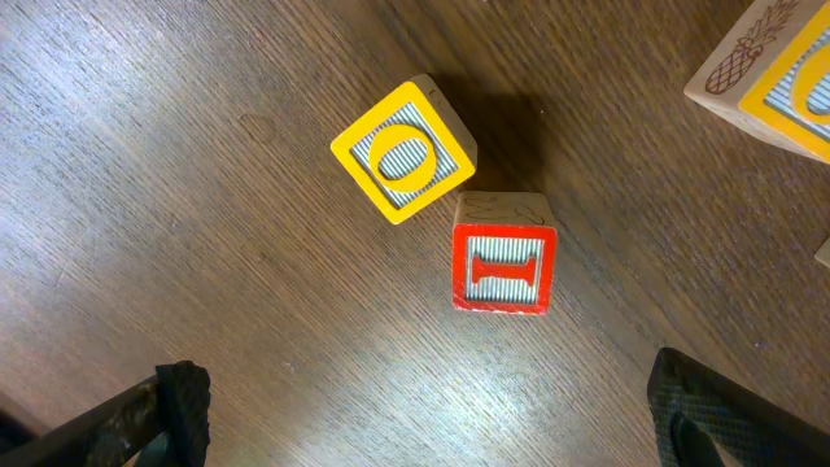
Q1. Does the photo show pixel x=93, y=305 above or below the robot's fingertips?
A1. In the photo, pixel x=93, y=305 is above the robot's fingertips.

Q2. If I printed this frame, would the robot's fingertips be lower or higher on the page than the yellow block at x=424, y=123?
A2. The robot's fingertips are lower in the frame.

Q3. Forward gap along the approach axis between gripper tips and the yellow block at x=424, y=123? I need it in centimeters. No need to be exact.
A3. Estimated 4 centimeters.

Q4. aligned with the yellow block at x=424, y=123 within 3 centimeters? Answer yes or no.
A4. no

